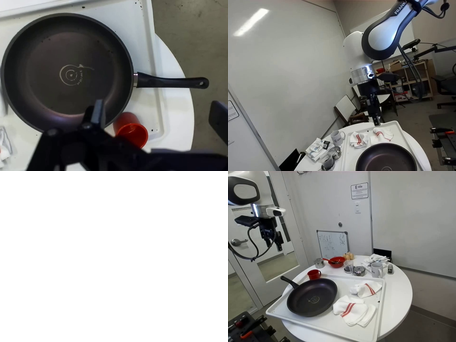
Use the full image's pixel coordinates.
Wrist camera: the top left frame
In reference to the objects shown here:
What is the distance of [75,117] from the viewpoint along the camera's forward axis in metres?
0.551

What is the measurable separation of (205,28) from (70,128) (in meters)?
1.224

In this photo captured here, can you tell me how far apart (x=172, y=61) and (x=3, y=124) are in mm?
499

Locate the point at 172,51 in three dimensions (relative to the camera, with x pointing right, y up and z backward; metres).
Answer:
(0.421, 0.242, -1.357)

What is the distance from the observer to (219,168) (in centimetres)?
8.6

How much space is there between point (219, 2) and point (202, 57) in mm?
381

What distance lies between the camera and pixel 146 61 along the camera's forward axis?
1.730 feet

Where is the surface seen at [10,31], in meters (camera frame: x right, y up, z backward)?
(-0.248, 0.131, -0.470)

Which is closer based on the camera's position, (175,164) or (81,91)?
(175,164)

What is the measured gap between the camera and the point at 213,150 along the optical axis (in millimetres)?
1675

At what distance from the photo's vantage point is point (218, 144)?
1.664 metres

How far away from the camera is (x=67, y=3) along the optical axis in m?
0.453

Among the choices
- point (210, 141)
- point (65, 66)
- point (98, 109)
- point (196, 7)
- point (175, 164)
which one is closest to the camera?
point (175, 164)

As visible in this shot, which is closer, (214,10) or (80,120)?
(80,120)

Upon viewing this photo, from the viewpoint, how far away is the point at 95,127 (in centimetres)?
11.4

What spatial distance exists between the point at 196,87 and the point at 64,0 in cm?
38.5

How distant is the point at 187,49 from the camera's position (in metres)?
1.364
